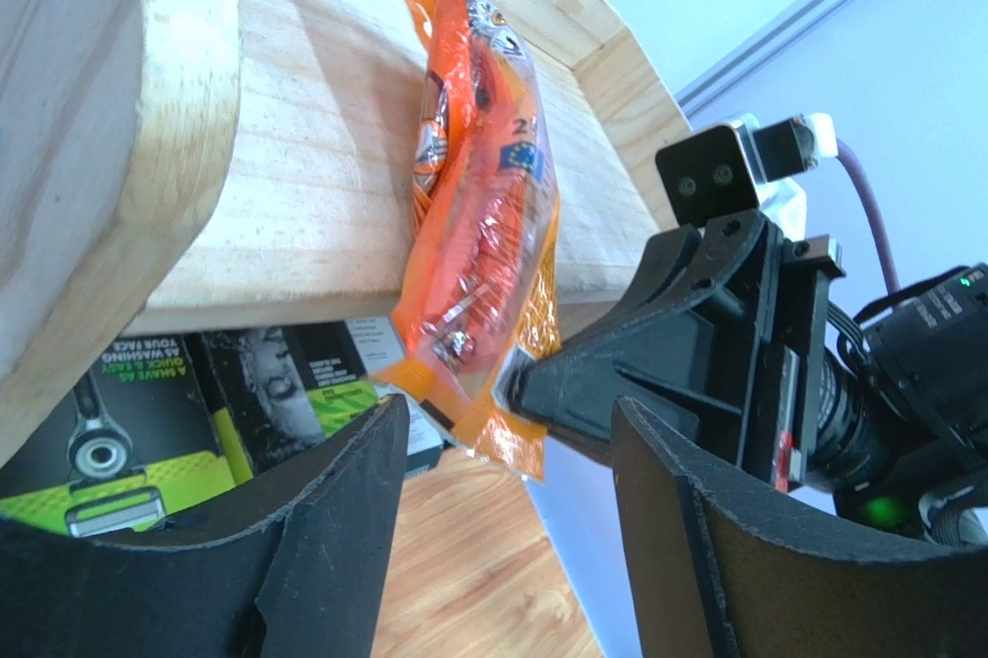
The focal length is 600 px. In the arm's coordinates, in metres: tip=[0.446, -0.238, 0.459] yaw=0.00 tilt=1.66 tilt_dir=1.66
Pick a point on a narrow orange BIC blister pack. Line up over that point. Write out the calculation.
Narrow orange BIC blister pack: at (477, 307)
Spot straight below the gripper: (468, 435)
Gap right in the picture ≈ -0.017 m
Gap up in the picture ≈ 0.022 m
Picture right, in the arm's axes = (cos(yaw), sin(yaw)) = (cos(0.00), sin(0.00)) = (1.000, 0.000)
Picture up, in the arm's axes = (-sin(yaw), cos(yaw)) = (0.000, 1.000)
Move = gap right * picture right + gap up * picture up = -0.017 * (1.000, 0.000) + 0.022 * (0.000, 1.000) = (-0.017, 0.022) m
Goal = tip + move = (0.446, -0.238) + (-0.017, 0.022) = (0.429, -0.216) m
Distance to move = sqrt((-0.017)^2 + 0.022^2) = 0.028 m
Lined up before moving (within 0.02 m)? 0.028 >= 0.02, so no
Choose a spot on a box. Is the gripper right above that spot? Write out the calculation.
Box: at (119, 462)
Spot straight below the gripper: (468, 435)
Gap right in the picture ≈ -0.050 m
Gap up in the picture ≈ 0.043 m (measured parallel to the ground, though from here the point appears below the landing spot)
Picture right, in the arm's axes = (cos(yaw), sin(yaw)) = (cos(0.00), sin(0.00)) = (1.000, 0.000)
Picture up, in the arm's axes = (-sin(yaw), cos(yaw)) = (0.000, 1.000)
Move = gap right * picture right + gap up * picture up = -0.050 * (1.000, 0.000) + 0.043 * (0.000, 1.000) = (-0.050, 0.043) m
Goal = tip + move = (0.446, -0.238) + (-0.050, 0.043) = (0.396, -0.195) m
Distance to move = sqrt((-0.050)^2 + 0.043^2) = 0.066 m
Lined up (within 0.02 m)? 0.066 >= 0.02, so no
